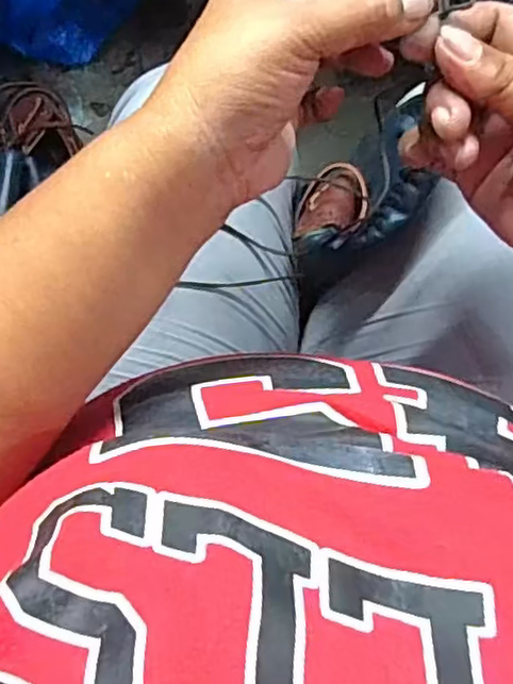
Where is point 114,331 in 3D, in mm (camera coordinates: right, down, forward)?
(-57, -4, 270)

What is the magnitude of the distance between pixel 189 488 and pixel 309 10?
17.2 cm

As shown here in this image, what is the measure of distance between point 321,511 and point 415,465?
0.129 feet

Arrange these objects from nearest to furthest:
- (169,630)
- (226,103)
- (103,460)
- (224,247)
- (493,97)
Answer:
(169,630), (103,460), (226,103), (493,97), (224,247)

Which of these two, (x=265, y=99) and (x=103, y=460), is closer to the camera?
(x=103, y=460)

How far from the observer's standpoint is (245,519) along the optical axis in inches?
7.48

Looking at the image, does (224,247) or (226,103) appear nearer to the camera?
(226,103)

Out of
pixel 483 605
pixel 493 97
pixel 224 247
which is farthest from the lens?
pixel 224 247

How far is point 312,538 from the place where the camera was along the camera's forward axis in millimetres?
195

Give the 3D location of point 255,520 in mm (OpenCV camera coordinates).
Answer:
(-1, 49, 192)

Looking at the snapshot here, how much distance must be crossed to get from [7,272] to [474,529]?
7.03 inches

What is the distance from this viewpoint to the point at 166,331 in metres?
0.398

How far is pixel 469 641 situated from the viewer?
0.184 metres

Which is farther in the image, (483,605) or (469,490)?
(469,490)

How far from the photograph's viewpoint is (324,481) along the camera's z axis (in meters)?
0.212

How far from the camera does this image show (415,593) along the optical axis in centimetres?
19.2

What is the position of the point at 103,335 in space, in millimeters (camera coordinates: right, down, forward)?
(-61, -3, 266)

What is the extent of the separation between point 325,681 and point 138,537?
2.25 inches

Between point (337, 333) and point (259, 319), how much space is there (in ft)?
0.169

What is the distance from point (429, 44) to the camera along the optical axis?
0.272 metres

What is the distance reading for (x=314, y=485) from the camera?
21.1 centimetres

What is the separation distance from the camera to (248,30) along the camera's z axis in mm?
243

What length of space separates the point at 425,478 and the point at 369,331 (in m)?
0.207
